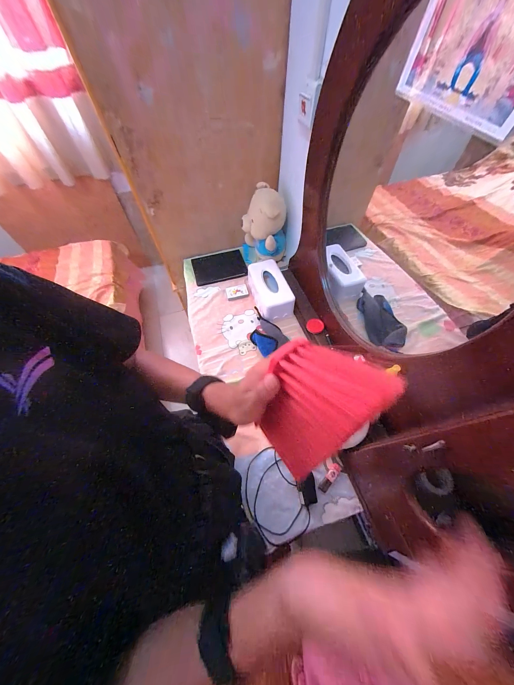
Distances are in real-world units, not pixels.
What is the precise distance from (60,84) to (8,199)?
24.01 inches

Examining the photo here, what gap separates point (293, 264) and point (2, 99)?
150.0 centimetres

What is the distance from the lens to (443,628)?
0.475 m

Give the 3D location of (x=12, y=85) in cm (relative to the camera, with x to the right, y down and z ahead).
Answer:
(-108.0, -113.7, 100.1)

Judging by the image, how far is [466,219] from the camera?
151.0 cm

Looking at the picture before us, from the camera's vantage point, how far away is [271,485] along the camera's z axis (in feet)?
2.020

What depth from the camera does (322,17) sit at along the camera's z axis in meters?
0.527

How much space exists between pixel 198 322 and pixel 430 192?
1.869 meters

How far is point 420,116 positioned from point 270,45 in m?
1.465

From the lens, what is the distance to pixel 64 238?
1383 mm

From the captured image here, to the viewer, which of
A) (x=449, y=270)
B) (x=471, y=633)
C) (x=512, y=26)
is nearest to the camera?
(x=512, y=26)

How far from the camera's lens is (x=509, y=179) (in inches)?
57.08

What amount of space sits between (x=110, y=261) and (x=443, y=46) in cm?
155.7

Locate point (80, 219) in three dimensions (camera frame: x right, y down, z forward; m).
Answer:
(-1.091, -0.757, 1.398)

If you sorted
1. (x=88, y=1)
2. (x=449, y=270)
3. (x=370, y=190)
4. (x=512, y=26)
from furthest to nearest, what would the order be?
(x=449, y=270) > (x=370, y=190) > (x=88, y=1) > (x=512, y=26)

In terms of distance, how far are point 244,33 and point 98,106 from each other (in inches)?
17.95

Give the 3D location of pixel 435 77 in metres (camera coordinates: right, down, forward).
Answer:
(0.255, -0.377, 0.322)

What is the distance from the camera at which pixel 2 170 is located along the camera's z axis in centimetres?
113.2

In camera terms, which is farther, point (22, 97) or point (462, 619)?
point (22, 97)

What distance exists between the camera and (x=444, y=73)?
0.309 meters

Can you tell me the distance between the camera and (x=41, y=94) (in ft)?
3.432

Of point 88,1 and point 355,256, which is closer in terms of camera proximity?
point 88,1

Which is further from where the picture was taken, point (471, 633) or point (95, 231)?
point (95, 231)
